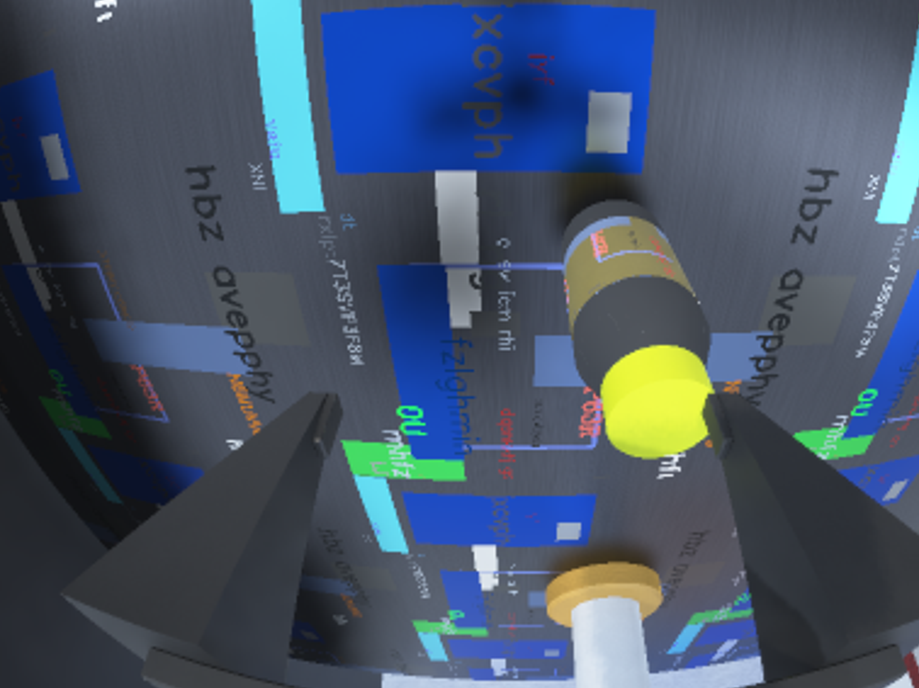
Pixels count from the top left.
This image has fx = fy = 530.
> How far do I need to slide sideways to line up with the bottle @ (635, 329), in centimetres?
3.0 centimetres to the right
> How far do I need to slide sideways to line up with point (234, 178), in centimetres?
11.8 centimetres to the left
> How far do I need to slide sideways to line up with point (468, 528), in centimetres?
3.8 centimetres to the left
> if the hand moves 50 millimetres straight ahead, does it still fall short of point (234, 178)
yes
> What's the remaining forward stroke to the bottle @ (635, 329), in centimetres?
approx. 3.2 centimetres
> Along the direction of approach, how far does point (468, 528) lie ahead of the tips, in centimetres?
approx. 10.5 centimetres
